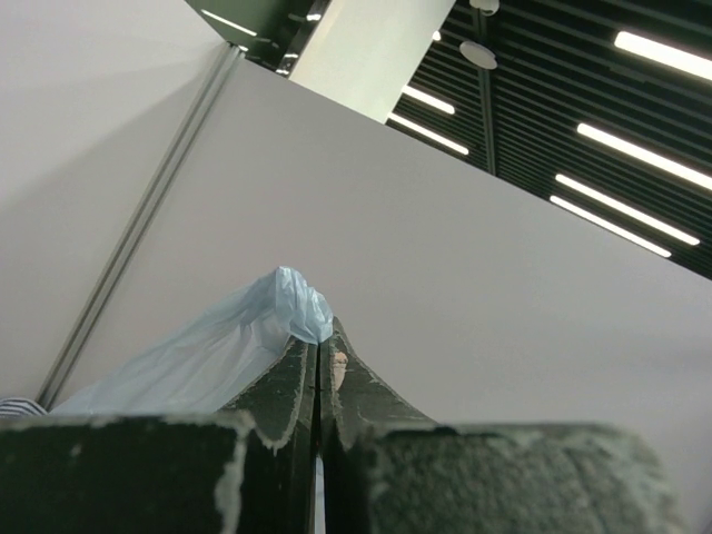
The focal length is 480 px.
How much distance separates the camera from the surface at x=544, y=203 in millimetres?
748 millimeters
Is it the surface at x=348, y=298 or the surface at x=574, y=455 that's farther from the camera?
The surface at x=348, y=298
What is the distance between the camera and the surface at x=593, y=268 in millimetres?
728 millimeters
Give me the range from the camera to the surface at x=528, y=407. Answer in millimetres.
731 millimeters
